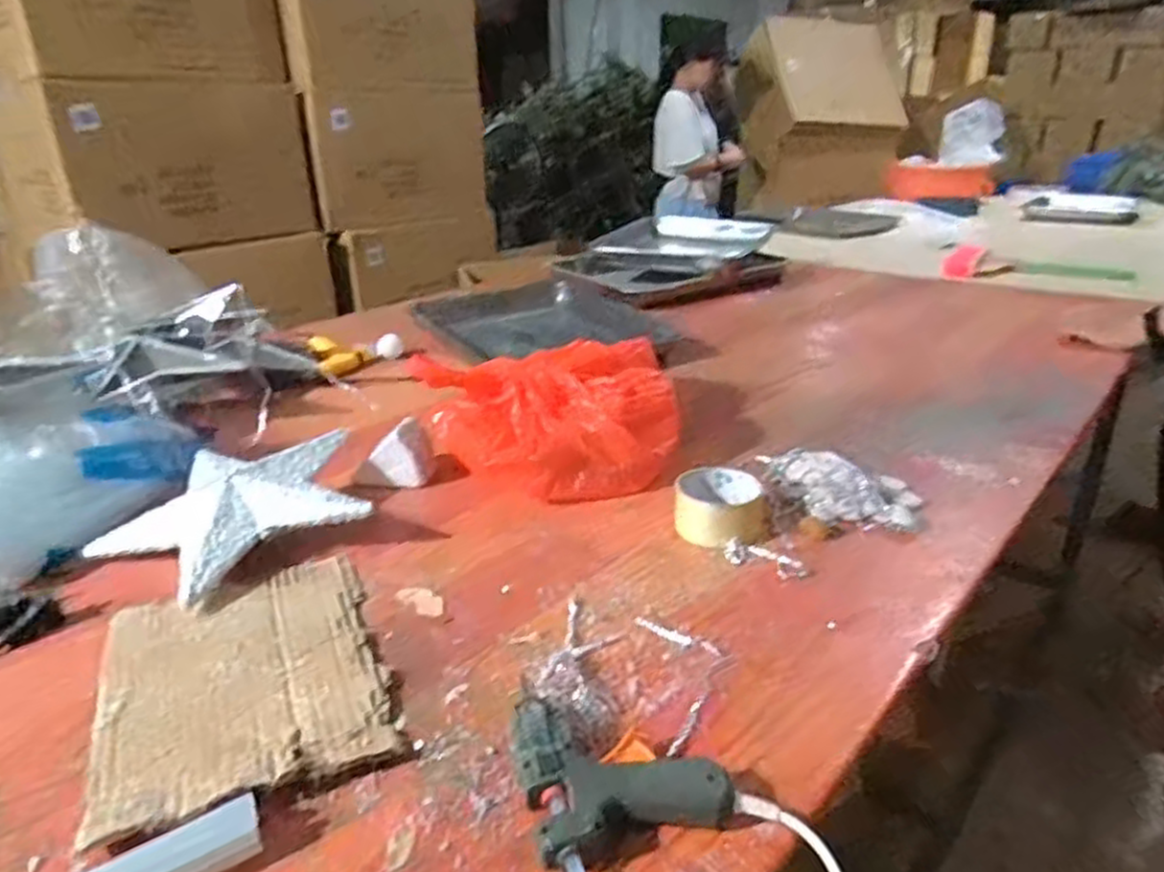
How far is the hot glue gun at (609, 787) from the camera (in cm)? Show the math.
Endpoints: (519, 782), (733, 782)
Actual size ≈ 12.5 cm
Size in pixels = 733 - 519 = 214 px
Focal length ≈ 760 px
Distance from the camera = focal length · actual size / size in pixels = 760 · 12.5 / 214 = 44.4 cm
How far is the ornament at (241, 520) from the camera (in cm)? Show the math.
Endpoints: (101, 558), (342, 429)
Actual size ≈ 25.7 cm
Size in pixels = √((342 - 101)² + (558 - 429)²) = 273 px
Distance from the camera = focal length · actual size / size in pixels = 760 · 25.7 / 273 = 71.5 cm
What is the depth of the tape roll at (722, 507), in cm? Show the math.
Endpoints: (673, 507), (770, 508)
Actual size ≈ 9.1 cm
Size in pixels = √((770 - 673)² + (508 - 507)²) = 97 px
Distance from the camera = focal length · actual size / size in pixels = 760 · 9.1 / 97 = 71.3 cm
